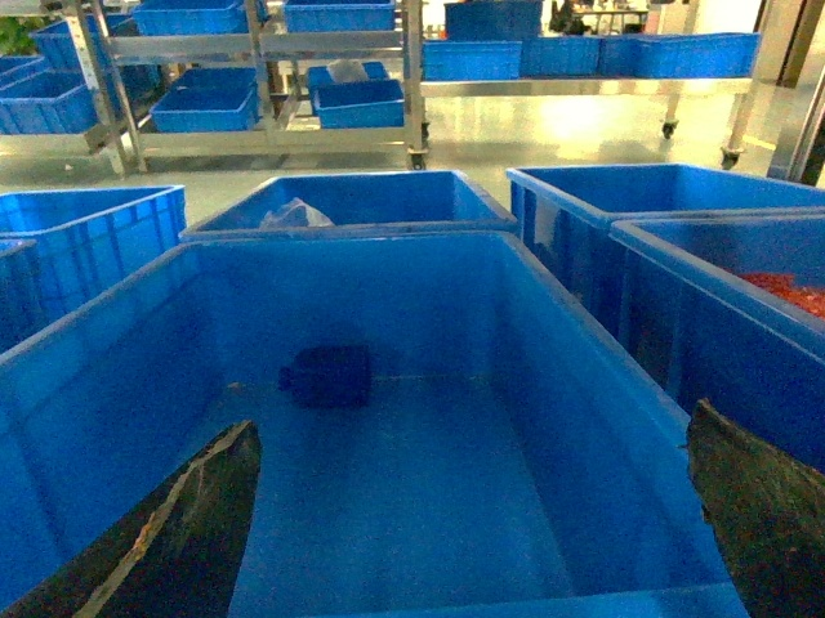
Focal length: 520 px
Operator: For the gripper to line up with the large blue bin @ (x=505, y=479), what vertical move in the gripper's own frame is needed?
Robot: 249 mm down
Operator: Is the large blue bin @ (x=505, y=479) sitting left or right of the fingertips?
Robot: Right
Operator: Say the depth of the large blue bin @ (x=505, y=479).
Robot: Around 412 mm
